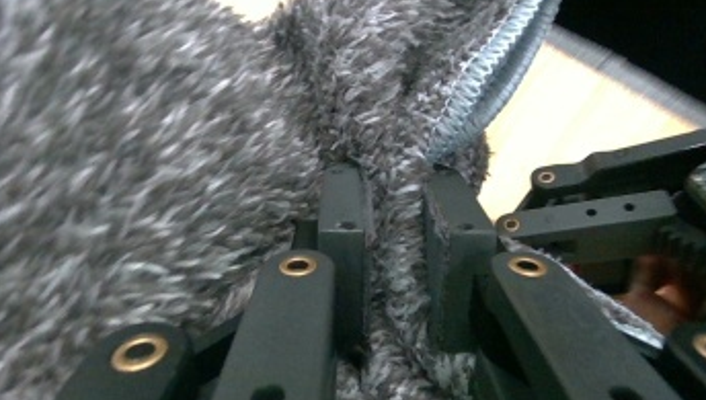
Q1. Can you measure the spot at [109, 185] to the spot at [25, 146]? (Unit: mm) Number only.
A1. 17

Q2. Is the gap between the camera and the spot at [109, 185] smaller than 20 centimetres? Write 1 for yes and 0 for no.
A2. 1

